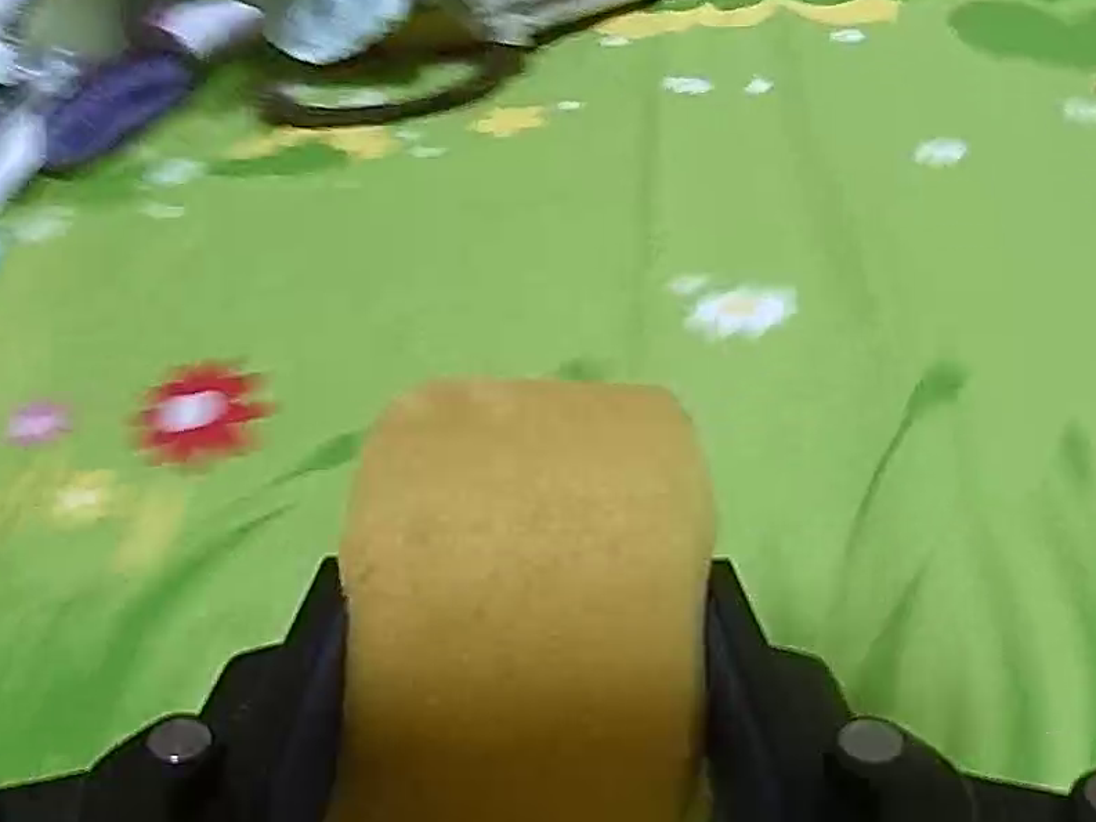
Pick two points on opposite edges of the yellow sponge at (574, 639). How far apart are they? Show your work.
Physical size ≈ 4.2 cm
Opposite edges: (347, 627), (706, 647)
Size in pixels = √((706 - 347)² + (647 - 627)²) = 360 px
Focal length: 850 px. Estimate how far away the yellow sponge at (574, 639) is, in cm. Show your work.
Depth = focal length × physical size / size in pixels = 850 × 4.2 / 360 = 9.9 cm
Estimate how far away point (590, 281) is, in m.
0.19
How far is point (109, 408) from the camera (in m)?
0.20
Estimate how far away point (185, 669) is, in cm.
14.6
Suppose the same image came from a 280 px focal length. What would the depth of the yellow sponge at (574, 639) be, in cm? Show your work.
Depth = focal length × physical size / size in pixels = 280 × 4.2 / 360 = 3.3 cm
